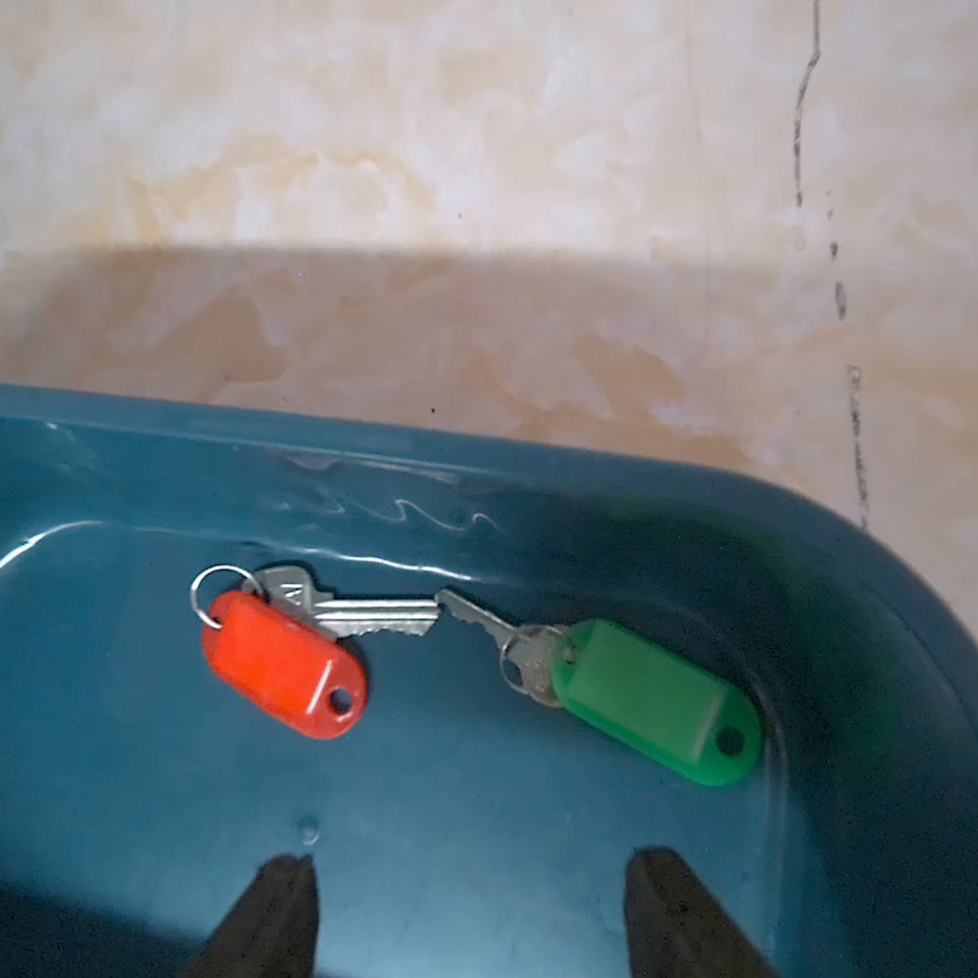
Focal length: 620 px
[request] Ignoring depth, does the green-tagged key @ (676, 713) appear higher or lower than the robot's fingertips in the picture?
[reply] The green-tagged key @ (676, 713) is higher in the picture.
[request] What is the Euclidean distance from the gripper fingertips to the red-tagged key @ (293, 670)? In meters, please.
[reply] My estimate: 0.079 meters.
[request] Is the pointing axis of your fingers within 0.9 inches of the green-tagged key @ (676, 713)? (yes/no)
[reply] no
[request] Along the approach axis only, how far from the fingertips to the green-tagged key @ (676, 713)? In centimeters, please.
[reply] About 4.9 centimeters along the axis.
